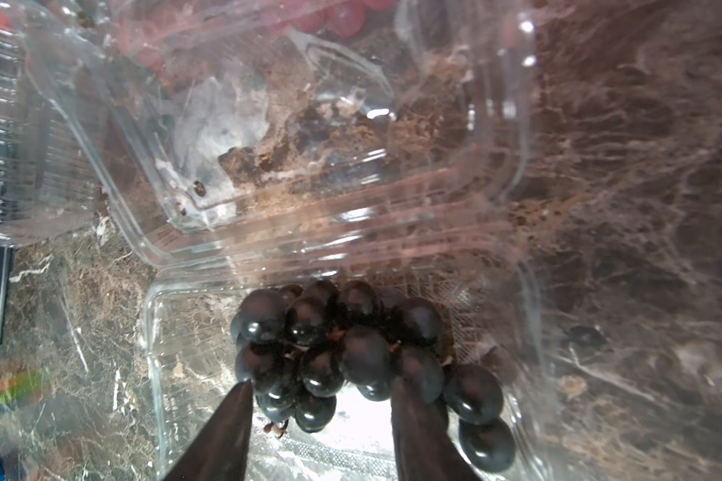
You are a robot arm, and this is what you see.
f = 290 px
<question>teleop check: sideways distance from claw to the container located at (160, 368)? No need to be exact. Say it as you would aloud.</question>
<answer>thirteen centimetres left</answer>
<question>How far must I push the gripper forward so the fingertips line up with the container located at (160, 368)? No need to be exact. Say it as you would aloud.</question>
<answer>ten centimetres</answer>
